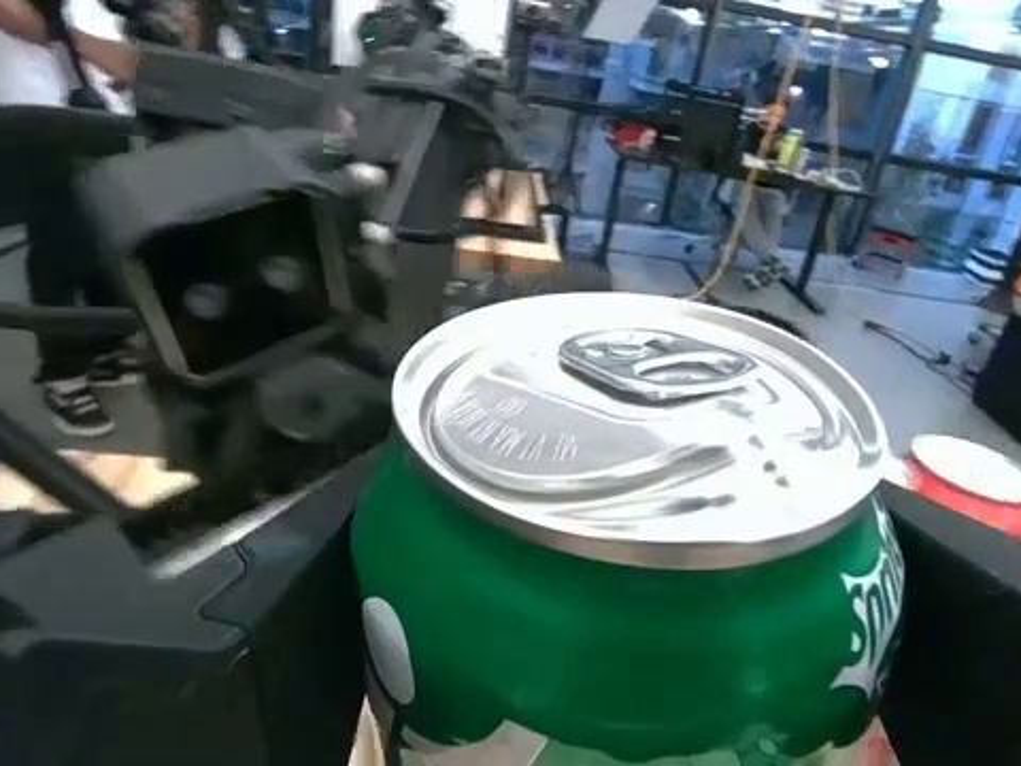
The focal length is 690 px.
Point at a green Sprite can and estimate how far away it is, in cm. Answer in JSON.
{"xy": [630, 560], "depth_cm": 5.7}
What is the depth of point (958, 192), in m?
4.54
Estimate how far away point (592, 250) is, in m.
4.16
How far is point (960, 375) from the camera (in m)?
3.39
